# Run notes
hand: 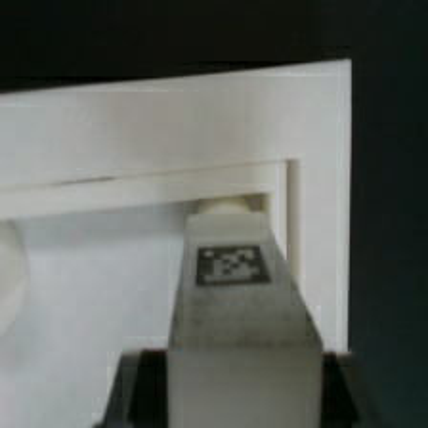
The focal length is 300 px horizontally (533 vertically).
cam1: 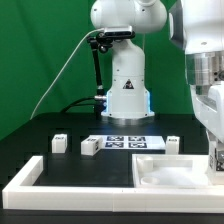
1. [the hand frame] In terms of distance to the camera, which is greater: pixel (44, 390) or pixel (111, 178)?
pixel (44, 390)
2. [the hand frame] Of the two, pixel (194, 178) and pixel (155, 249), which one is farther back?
pixel (155, 249)
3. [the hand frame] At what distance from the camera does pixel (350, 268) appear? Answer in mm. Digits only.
153
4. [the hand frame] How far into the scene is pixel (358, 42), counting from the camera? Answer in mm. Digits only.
139
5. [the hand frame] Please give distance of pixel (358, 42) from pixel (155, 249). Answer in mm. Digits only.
110
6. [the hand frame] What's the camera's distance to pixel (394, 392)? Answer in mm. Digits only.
162
